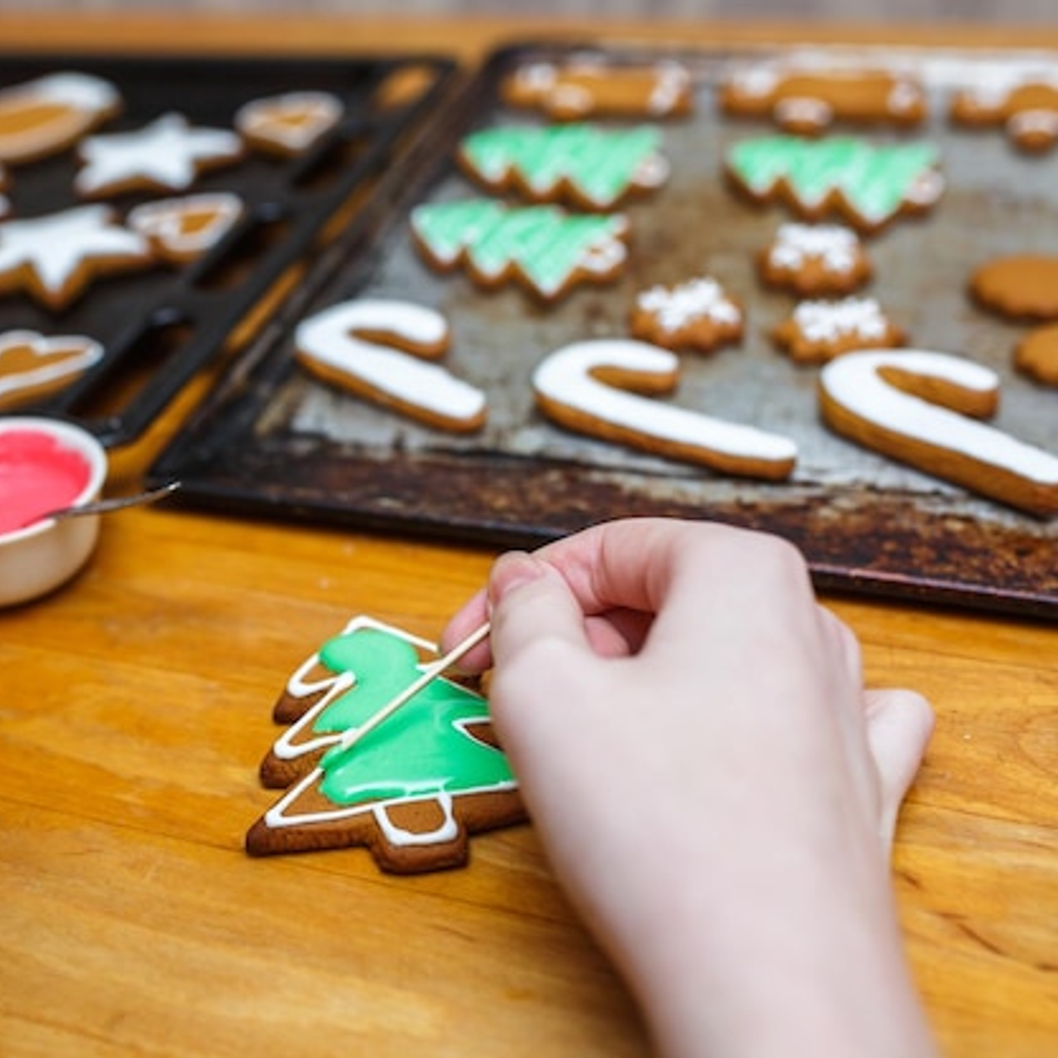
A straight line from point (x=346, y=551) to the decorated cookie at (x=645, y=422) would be 10.3 cm long.
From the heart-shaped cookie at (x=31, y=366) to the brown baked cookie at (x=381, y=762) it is 22.7 cm.
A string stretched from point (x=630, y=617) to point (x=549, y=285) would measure 21.8 cm.
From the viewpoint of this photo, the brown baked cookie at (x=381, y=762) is 53.6 cm away.
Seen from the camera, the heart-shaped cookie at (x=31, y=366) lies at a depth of 69.1 cm.
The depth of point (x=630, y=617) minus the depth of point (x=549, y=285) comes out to -18.8 cm.
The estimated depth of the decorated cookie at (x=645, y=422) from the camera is 63.4 cm.
